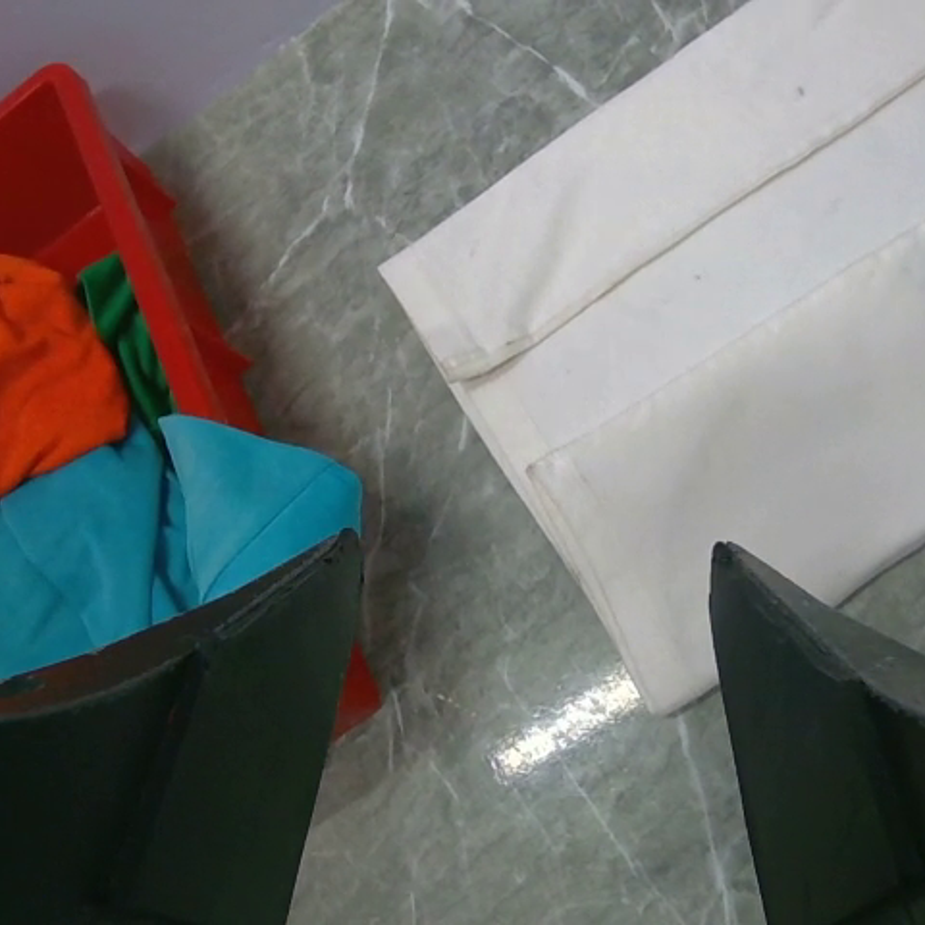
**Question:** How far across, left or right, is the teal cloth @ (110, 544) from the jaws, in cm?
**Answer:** left by 21.4

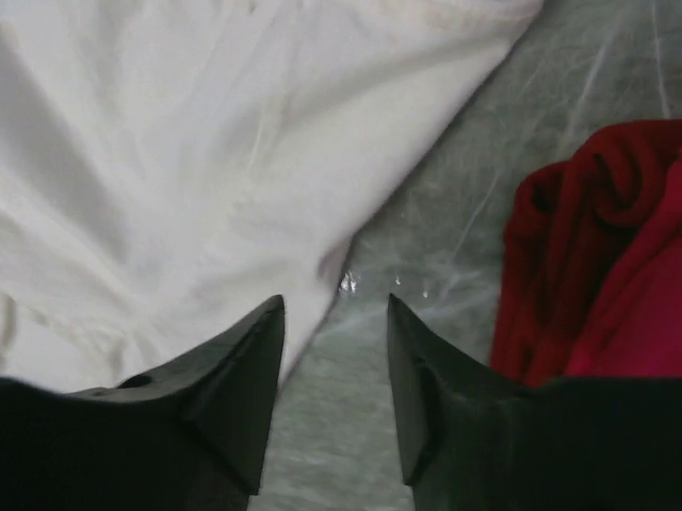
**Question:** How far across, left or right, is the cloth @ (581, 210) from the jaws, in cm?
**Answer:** right by 8.0

